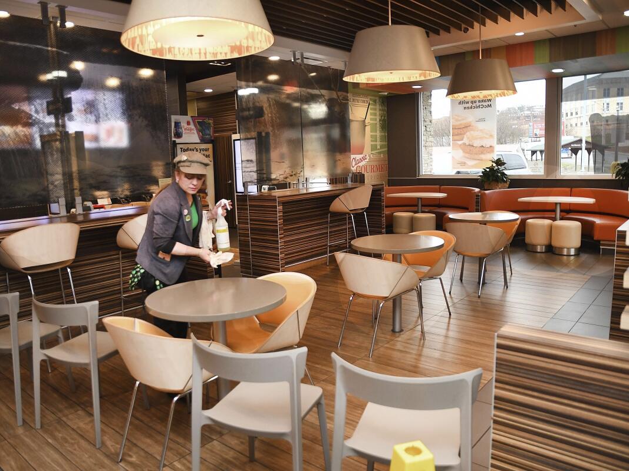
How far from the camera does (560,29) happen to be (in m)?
7.57

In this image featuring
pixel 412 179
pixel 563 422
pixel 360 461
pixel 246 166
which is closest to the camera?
pixel 563 422

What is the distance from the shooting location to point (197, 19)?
249 cm

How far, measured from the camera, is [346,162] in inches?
364

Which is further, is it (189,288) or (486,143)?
(486,143)

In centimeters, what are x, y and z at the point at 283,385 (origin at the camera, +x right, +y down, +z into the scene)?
(-15, 73, 243)

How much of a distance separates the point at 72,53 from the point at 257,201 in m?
2.79

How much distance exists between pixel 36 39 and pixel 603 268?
7649 mm

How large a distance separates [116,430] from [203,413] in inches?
49.5

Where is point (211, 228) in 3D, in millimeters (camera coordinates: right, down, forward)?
(-753, -54, 3669)

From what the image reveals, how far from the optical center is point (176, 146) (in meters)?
10.4

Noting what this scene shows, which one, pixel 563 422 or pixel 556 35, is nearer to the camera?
pixel 563 422

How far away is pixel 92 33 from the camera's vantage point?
229 inches

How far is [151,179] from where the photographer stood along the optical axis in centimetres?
640

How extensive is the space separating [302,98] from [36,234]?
5.04 metres

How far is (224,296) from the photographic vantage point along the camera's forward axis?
115 inches

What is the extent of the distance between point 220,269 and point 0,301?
10.1 ft

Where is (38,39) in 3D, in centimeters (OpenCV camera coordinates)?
(-299, -212, 538)

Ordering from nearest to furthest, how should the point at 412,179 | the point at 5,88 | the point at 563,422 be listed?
the point at 563,422 < the point at 5,88 < the point at 412,179

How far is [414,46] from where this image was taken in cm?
427

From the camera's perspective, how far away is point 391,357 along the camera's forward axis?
13.4ft

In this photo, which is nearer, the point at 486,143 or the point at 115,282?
the point at 115,282

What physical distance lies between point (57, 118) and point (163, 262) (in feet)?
10.3
